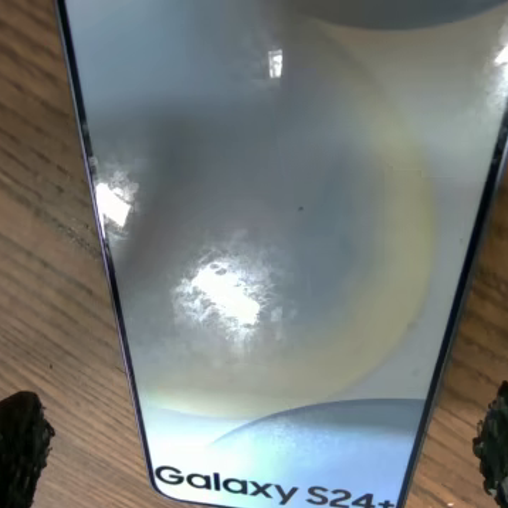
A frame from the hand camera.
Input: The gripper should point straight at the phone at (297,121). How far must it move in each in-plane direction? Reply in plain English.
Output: That's 0.5 centimeters right and 5.8 centimeters up.
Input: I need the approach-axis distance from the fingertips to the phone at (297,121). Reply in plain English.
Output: 1.0 centimeters from the fingertips.
